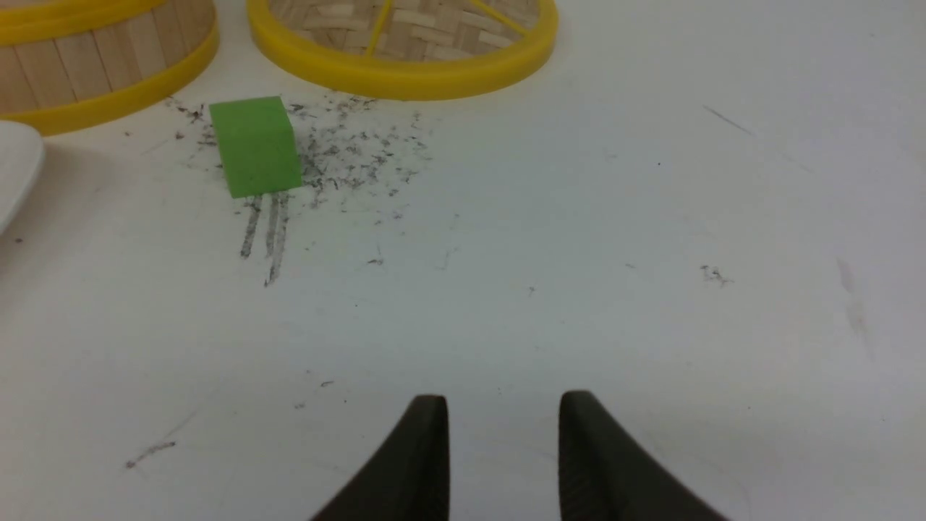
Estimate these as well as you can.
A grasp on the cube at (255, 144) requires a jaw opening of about 4 centimetres.
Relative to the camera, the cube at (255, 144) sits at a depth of 32 centimetres.
